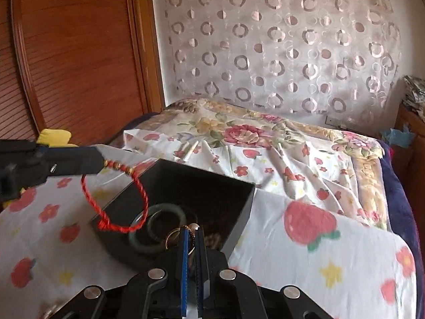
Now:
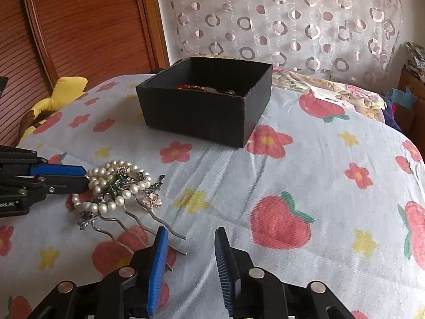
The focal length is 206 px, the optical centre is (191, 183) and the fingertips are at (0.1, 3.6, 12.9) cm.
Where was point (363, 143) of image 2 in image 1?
[348, 276]
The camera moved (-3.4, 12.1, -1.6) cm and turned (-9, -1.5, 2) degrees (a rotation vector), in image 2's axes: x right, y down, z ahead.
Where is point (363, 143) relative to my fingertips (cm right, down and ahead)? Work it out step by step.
Same point in image 1: (348, 276)
Lens distortion: too large to triangulate
Estimated depth ≈ 18.6 cm
Right of the camera ≈ 21.6 cm
Down from the camera ≈ -4.9 cm
From the fingertips = (right, down, depth) − fingertips = (21.6, -4.9, 18.6) − (0.1, 3.6, 12.9) = (21.5, -8.5, 5.7) cm
Between the fingers? no
